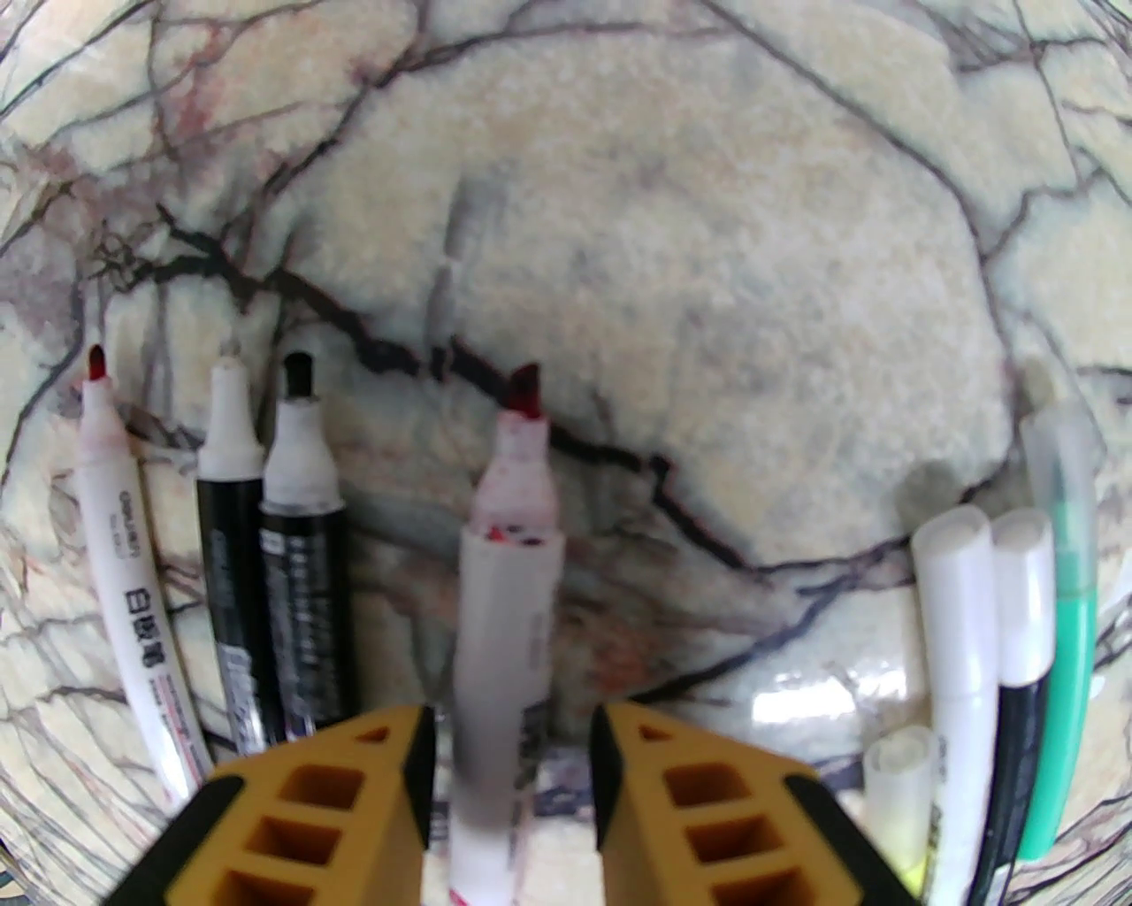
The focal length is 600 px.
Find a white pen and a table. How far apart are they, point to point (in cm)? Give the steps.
White pen: pixel (507, 548), depth: about 8.0 cm
Table: pixel (708, 267), depth: about 8.6 cm
Difference across the image: about 5.2 cm
Depth difference = 8.6 - 8.0 = 0.6 cm
Total distance = sqrt(difference across the image^2 + depth difference^2) = sqrt(5.2^2 + 0.6^2) = 5.2 cm
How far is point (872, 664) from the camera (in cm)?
8.6
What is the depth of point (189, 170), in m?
0.102
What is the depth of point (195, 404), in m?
0.106
